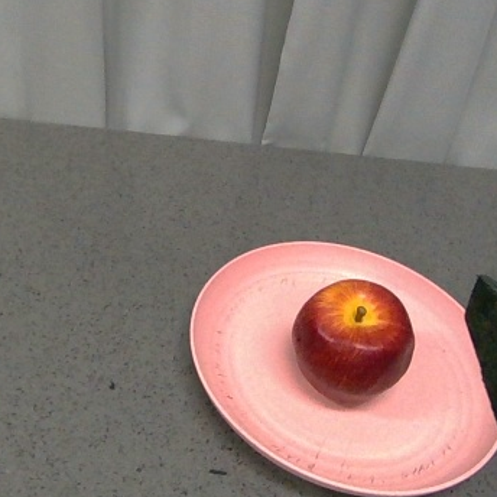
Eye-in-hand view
Prompt: Which is closer to the hand's fingertips, the apple located at (353, 340) or the plate located at (418, 439)?
Response: the apple

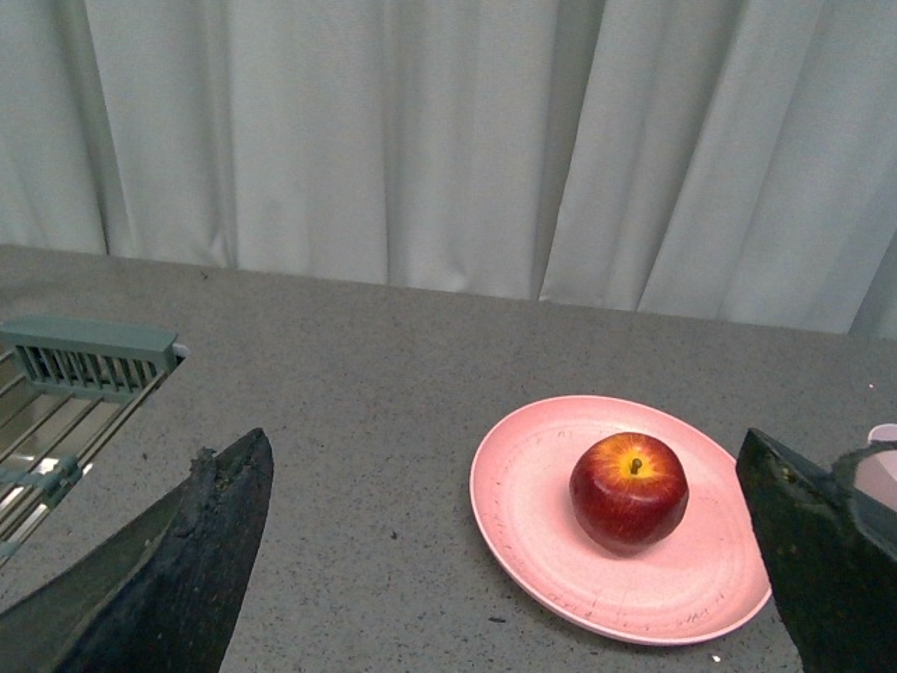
Prompt: Which is closer to the hand's fingertips, the apple located at (627, 483) or the plate located at (690, 589)?
Response: the apple

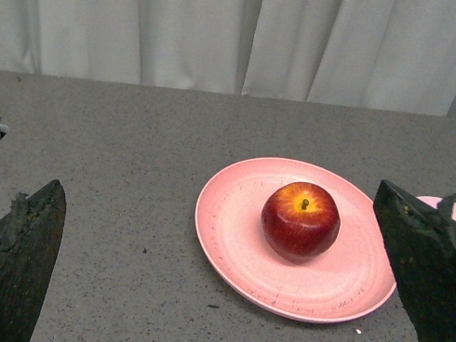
Prompt: Which is closer to the hand's fingertips, the apple located at (299, 216) or the plate located at (346, 282)?
Response: the apple

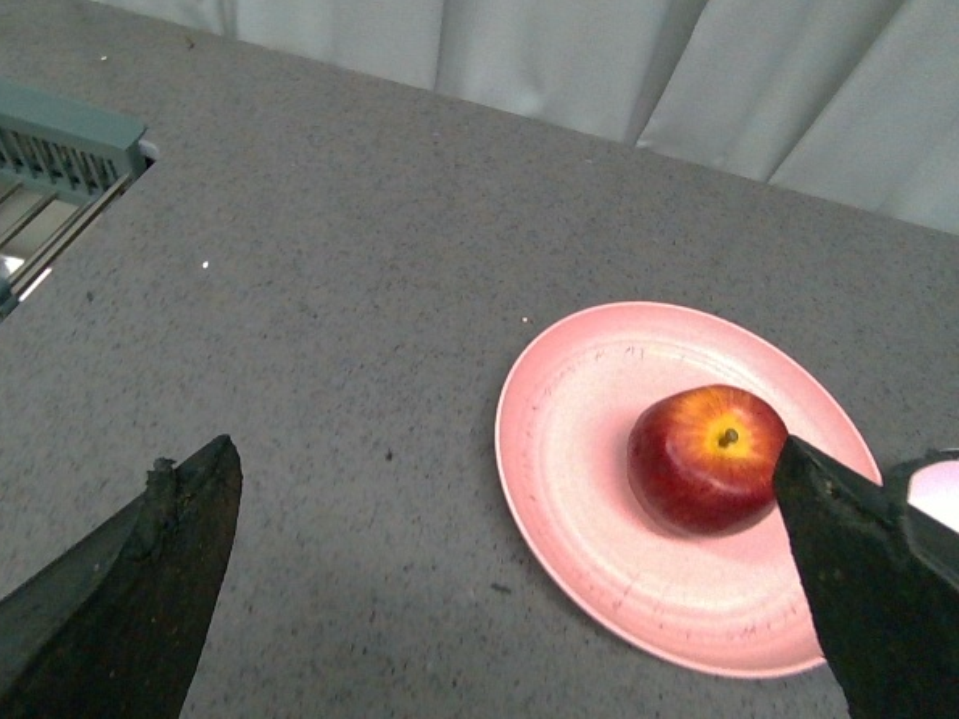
Prompt: Which is closer to the hand's fingertips, the apple located at (703, 448) or the plate located at (718, 605)?
Response: the apple

